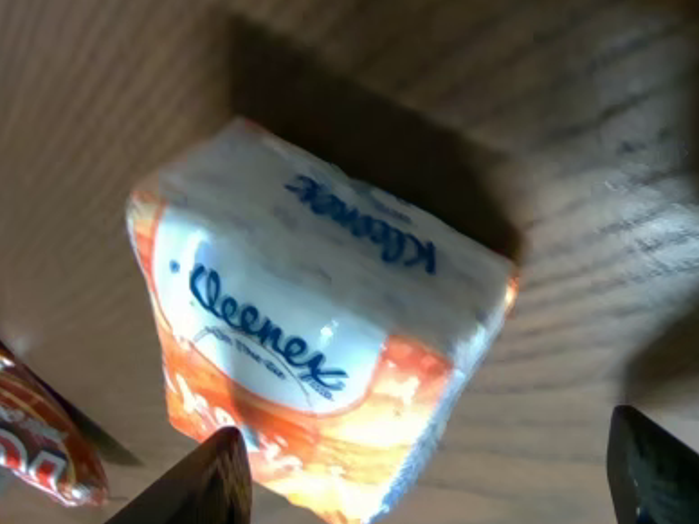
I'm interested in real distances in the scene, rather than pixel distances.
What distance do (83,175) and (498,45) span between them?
0.112m

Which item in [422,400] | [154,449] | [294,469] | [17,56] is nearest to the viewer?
[422,400]

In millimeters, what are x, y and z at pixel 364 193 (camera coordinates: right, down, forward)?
(3, -10, 90)

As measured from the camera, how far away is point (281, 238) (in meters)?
0.080

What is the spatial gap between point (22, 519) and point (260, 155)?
0.767 metres

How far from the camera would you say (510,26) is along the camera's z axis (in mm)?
69

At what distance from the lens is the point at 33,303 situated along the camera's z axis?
0.735ft

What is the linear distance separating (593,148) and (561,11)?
0.018m

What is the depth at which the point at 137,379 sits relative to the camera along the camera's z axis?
0.215m

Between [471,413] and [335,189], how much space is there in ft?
0.197

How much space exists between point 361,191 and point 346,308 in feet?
0.072

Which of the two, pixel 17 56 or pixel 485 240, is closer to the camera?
pixel 485 240

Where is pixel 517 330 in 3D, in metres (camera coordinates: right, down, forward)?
(0.029, 0.012, 0.099)

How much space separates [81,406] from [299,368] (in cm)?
22.9

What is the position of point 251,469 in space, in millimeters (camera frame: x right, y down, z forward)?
(-17, 38, 109)

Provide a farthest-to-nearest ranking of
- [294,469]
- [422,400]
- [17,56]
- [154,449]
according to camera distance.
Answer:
1. [154,449]
2. [17,56]
3. [294,469]
4. [422,400]

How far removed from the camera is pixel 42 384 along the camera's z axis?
0.287 metres

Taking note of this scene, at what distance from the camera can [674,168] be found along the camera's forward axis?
0.068 metres

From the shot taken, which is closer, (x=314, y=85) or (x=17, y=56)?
(x=314, y=85)

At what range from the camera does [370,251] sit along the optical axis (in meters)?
0.081

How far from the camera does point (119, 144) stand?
0.430ft

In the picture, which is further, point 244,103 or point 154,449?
point 154,449

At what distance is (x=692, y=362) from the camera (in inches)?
3.27
